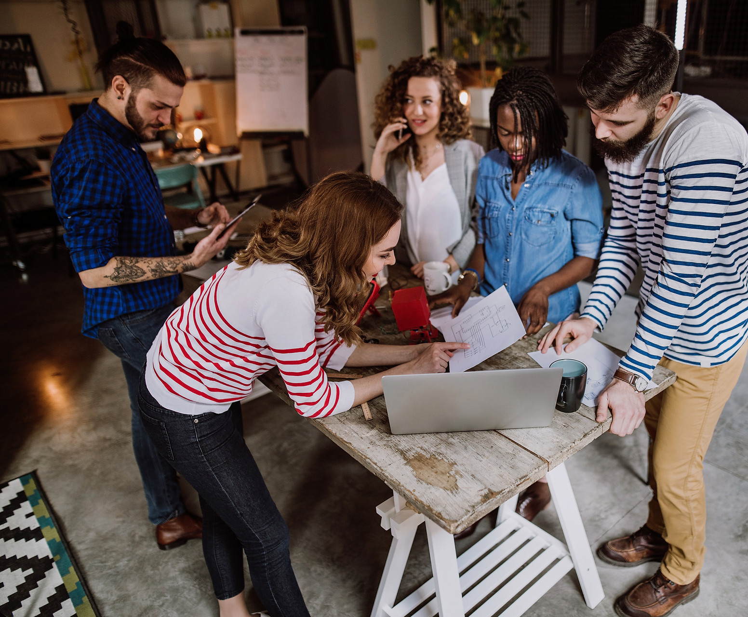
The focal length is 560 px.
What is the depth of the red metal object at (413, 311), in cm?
157.8
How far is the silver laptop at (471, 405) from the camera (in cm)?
114.7
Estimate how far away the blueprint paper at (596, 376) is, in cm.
142.8
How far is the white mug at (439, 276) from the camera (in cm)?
183.6
